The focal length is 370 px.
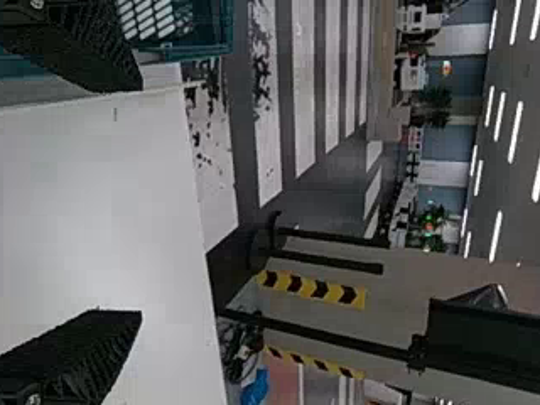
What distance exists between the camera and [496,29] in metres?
10.812

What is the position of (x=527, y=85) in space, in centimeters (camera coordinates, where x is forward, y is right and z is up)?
(674.6, 489.3, 223.3)

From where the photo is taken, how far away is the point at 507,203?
7.245m

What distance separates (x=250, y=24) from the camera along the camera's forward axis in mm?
2227

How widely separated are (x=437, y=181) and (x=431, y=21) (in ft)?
22.962

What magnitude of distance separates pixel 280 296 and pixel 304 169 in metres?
1.273

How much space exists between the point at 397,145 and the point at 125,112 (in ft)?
39.633

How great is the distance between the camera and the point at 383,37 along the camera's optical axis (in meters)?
6.357

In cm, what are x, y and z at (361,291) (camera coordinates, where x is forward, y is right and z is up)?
(238.0, 60.3, -58.1)

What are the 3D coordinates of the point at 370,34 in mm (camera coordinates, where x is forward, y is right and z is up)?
(5665, 1578, 2640)

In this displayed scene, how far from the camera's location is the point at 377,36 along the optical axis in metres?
6.028

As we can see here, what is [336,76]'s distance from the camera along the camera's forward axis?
411.6 cm

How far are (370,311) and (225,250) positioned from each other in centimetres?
105.8

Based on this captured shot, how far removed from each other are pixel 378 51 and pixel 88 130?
6660 mm

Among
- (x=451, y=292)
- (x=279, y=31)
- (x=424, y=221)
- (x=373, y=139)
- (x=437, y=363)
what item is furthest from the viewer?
(x=424, y=221)

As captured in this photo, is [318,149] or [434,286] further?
[318,149]

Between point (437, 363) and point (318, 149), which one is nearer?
point (437, 363)

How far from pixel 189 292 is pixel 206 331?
0.358 feet

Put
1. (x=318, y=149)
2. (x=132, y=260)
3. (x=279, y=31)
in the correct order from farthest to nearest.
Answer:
(x=318, y=149)
(x=279, y=31)
(x=132, y=260)

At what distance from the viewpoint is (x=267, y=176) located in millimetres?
2715

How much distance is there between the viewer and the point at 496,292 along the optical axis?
1.621 metres

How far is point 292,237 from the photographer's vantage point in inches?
127.83

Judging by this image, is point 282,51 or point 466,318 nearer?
point 466,318
